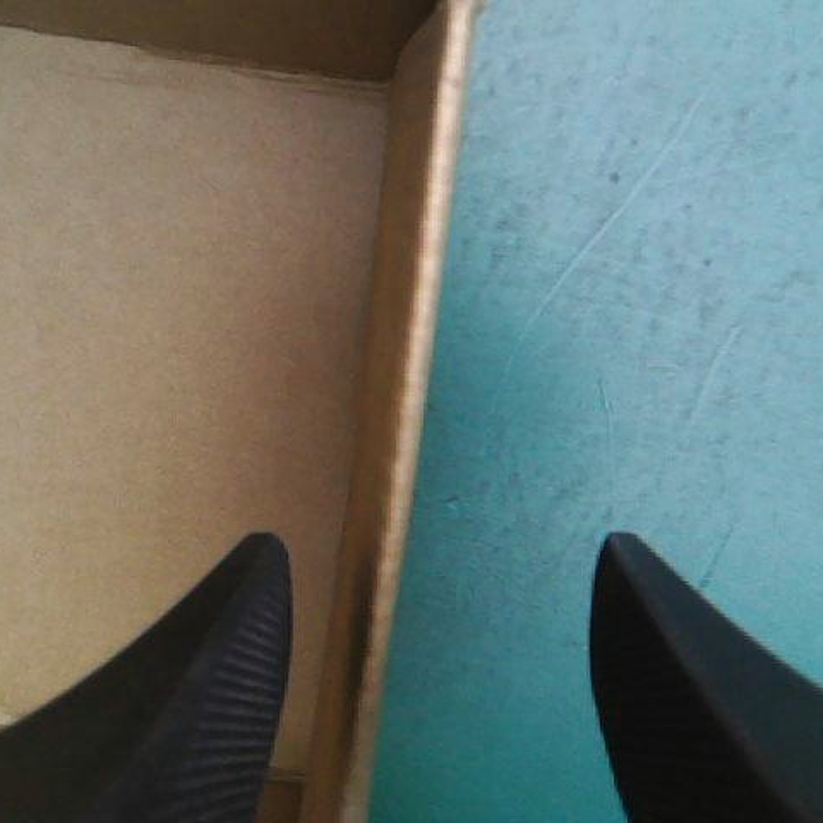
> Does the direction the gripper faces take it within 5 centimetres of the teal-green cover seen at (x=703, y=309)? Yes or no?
no
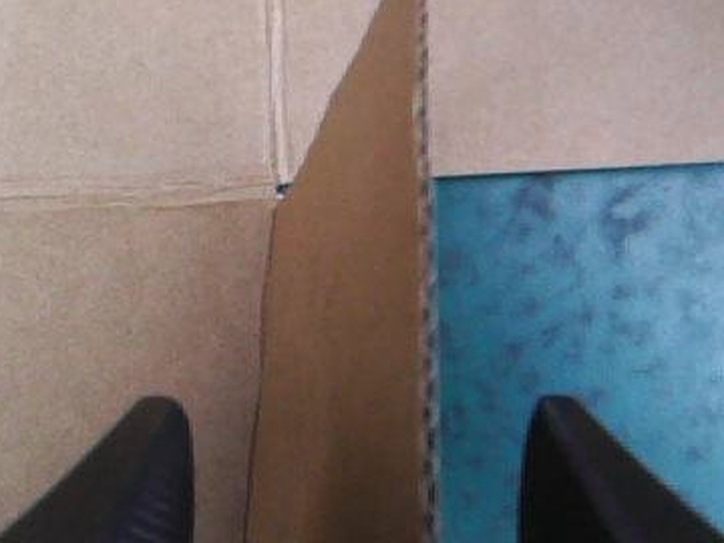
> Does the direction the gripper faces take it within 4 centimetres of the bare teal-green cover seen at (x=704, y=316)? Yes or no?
no
